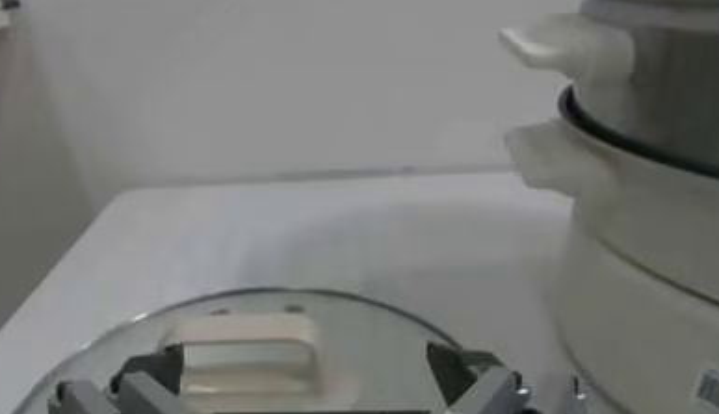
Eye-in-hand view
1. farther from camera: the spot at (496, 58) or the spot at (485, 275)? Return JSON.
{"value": "spot at (496, 58)"}
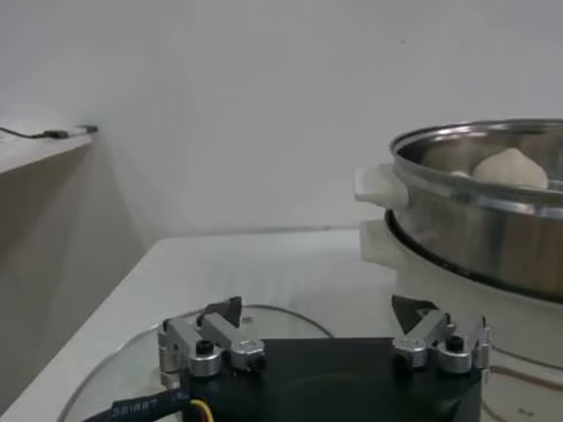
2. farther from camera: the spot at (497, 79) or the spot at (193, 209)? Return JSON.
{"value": "spot at (193, 209)"}
